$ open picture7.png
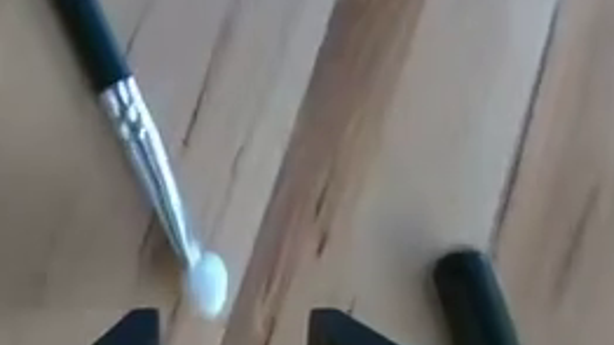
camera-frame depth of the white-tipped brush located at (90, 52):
11.6 cm.
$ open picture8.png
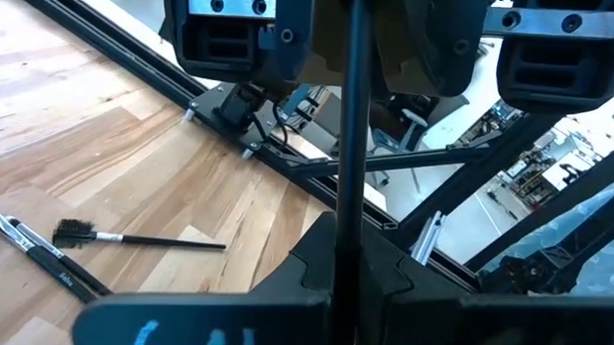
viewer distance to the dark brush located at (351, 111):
7.7 cm.
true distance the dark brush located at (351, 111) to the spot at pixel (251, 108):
44.6 cm.
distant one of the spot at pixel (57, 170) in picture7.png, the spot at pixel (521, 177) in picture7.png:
The spot at pixel (521, 177) in picture7.png.
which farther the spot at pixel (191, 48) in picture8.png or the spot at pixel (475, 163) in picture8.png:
The spot at pixel (475, 163) in picture8.png.
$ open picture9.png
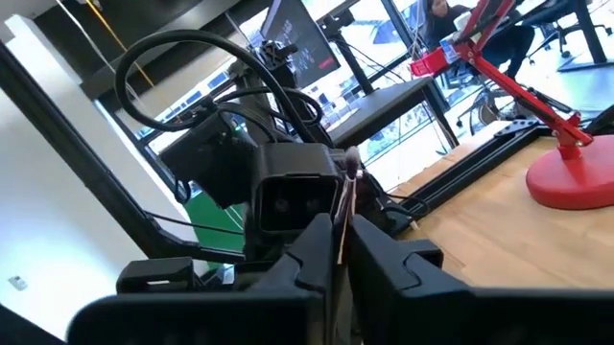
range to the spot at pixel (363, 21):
325.6 cm.
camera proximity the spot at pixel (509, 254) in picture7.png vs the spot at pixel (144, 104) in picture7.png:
The spot at pixel (144, 104) in picture7.png.
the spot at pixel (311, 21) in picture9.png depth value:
96.8 cm.
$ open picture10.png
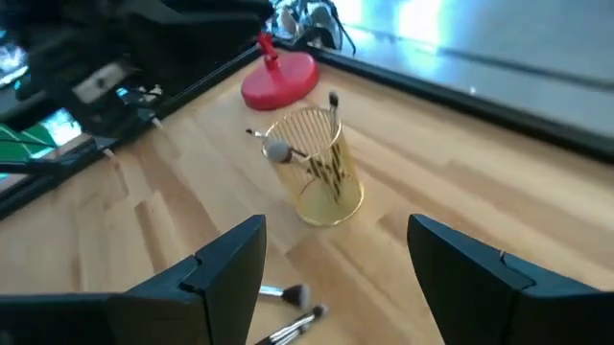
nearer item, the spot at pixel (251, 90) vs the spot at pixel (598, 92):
The spot at pixel (251, 90).
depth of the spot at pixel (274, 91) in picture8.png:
49.5 cm.
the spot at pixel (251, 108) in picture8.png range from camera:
50.4 cm.
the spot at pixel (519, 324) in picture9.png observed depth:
3.5 cm.
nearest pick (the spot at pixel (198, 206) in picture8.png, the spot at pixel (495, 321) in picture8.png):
The spot at pixel (495, 321) in picture8.png.
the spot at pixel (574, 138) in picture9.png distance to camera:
42.5 cm.
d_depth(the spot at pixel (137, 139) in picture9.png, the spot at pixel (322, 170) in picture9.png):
296.3 cm.
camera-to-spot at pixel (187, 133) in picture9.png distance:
22.0 cm.
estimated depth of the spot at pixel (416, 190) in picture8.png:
340.6 cm.
